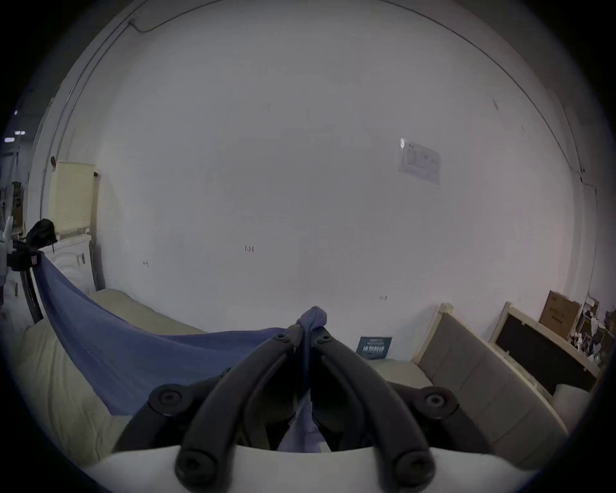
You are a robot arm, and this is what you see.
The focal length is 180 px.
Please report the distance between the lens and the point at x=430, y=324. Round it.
Maybe 75 centimeters.
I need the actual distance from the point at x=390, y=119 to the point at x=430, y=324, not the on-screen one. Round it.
Just about 101 centimeters.
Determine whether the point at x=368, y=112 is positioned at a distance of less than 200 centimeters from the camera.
Yes.
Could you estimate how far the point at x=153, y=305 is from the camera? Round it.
About 77 centimeters from the camera.
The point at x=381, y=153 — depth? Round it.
The depth is 66 centimeters.
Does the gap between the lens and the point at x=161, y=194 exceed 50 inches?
No.
